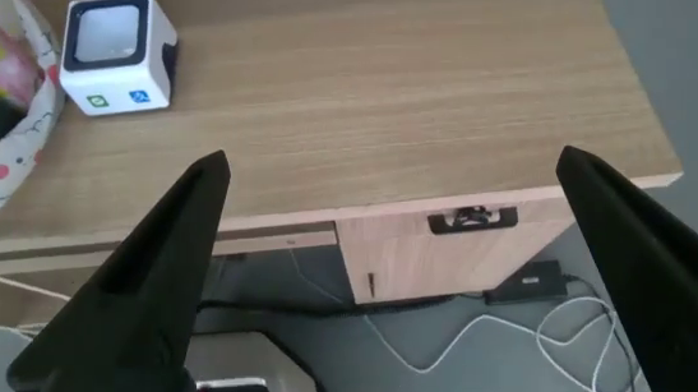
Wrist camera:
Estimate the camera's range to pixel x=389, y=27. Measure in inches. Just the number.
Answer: 19.1
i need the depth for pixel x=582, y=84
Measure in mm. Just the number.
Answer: 451
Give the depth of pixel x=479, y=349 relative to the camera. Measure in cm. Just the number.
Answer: 106.0
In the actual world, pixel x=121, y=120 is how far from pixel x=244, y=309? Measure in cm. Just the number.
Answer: 75.2
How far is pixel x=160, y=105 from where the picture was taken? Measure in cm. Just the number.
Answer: 44.4
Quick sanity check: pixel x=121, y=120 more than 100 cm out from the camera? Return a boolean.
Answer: False
